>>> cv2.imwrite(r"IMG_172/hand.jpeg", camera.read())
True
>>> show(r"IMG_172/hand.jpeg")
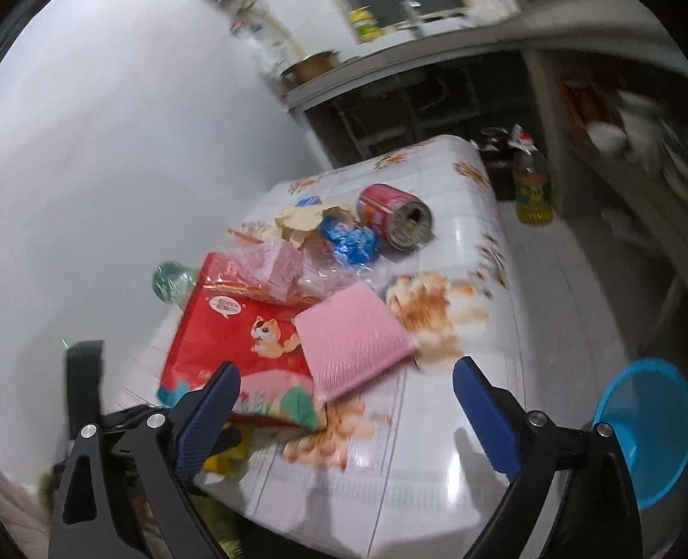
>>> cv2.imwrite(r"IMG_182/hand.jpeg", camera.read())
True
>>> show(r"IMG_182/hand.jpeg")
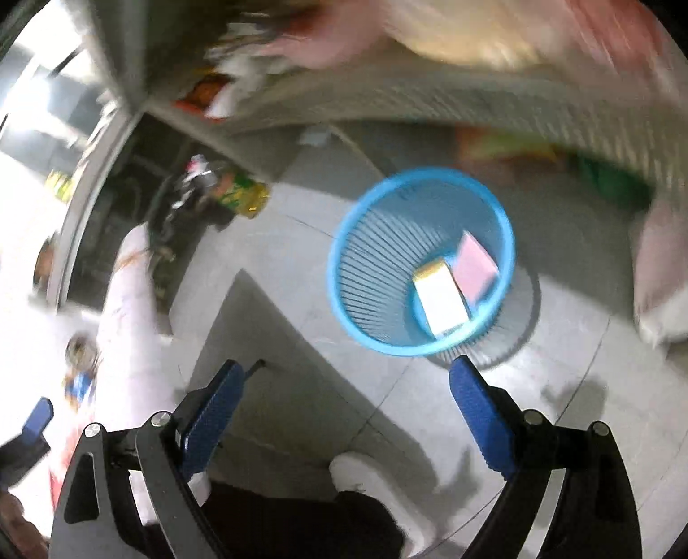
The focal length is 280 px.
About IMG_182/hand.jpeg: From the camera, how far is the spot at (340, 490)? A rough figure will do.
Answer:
411 millimetres
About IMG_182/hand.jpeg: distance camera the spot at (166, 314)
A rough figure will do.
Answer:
1503 millimetres
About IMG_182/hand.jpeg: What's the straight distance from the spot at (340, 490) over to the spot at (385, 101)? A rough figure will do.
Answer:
613 millimetres
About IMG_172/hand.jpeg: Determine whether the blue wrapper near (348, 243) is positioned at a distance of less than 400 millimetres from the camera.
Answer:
yes
